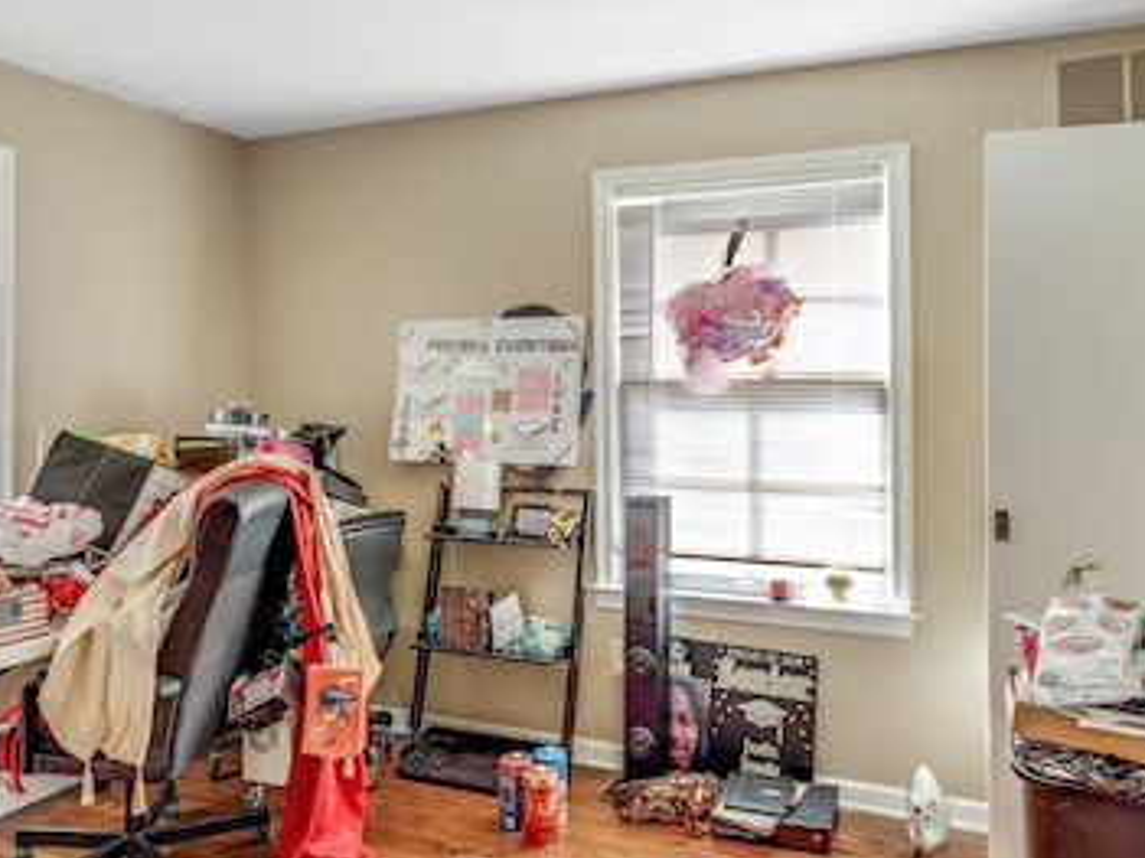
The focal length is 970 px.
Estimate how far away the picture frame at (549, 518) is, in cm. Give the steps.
Edge pixels: (507, 509), (581, 523)
Physical size ≈ 27.5 cm
Size in the image = √((581 - 507)² + (523 - 509)²) = 75 px
Depth = focal length × physical size / size in the image = 970 × 27.5 / 75 = 355.7 cm
